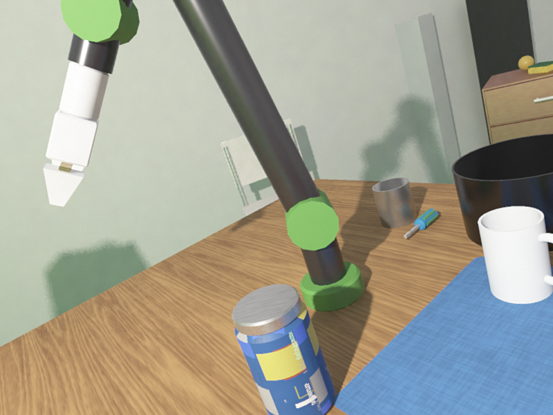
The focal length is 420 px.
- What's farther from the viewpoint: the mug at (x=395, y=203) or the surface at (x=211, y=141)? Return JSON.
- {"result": "surface at (x=211, y=141)"}
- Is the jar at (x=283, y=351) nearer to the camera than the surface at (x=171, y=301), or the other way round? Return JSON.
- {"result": "jar at (x=283, y=351)"}
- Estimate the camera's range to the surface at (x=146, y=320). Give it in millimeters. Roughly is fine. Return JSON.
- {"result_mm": 791}
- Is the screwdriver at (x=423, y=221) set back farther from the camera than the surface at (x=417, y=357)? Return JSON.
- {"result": true}
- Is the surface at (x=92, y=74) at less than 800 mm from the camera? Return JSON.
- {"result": true}
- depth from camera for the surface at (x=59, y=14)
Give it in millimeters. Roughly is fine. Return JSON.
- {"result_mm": 2367}
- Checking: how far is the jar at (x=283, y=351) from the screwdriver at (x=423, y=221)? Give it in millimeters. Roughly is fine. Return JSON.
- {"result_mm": 452}
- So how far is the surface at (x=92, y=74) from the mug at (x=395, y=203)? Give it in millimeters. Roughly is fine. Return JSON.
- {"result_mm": 551}
